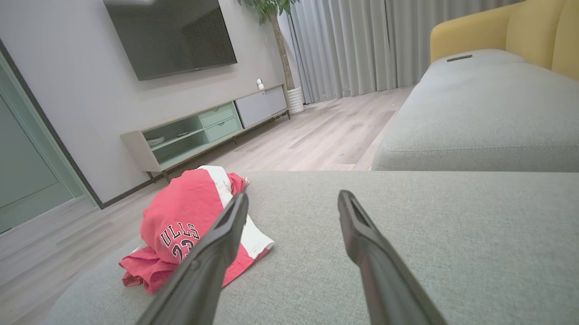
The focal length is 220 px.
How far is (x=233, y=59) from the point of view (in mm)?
2729

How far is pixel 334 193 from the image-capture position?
1.183ft

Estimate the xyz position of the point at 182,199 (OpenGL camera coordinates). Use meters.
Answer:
(-0.154, -0.028, -0.320)

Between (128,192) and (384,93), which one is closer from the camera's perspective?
(128,192)

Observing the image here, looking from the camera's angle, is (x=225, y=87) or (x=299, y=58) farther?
(x=299, y=58)

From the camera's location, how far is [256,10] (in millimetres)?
3078

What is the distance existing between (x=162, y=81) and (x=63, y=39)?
0.749 metres

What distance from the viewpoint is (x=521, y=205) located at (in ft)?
0.756

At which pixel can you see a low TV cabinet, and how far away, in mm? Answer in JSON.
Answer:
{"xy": [203, 130], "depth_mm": 2181}

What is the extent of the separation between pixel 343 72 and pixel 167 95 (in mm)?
2726

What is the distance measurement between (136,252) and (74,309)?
0.120 meters

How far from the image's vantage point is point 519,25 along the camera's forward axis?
1.458m

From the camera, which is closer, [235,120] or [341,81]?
[235,120]

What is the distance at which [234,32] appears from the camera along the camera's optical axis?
9.213ft

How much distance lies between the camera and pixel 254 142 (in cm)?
255.5

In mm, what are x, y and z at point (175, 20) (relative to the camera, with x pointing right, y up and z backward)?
(-1115, 1574, -2122)

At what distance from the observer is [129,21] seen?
179.7cm

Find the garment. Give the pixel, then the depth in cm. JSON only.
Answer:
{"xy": [181, 225], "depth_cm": 28.5}

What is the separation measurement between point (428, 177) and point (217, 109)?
7.479ft
